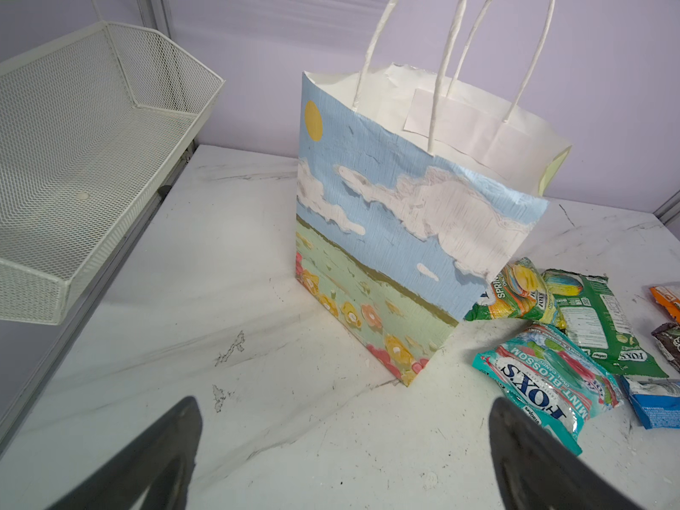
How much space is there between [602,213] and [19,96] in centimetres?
102.0

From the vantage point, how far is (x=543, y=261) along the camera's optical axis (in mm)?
539

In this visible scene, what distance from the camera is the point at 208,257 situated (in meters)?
0.441

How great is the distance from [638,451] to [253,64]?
0.798 m

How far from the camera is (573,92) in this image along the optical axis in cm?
54.1

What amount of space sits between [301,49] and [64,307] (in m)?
0.512

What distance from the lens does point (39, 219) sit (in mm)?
286

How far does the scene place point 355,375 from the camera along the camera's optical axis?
360mm

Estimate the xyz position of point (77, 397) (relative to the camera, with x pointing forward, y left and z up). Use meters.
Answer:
(0.310, 0.276, -0.140)

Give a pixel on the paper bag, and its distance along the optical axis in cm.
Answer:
(410, 230), 22.8 cm

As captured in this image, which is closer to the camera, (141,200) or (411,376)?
(141,200)

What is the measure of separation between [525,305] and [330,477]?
0.336 metres

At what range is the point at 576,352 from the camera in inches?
14.91

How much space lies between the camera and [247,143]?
65.1 cm

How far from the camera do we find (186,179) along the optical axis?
54.1 centimetres

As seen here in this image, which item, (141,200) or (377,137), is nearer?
(377,137)

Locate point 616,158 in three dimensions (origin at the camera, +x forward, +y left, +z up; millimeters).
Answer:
(633, -633, 206)

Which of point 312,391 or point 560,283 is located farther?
point 560,283
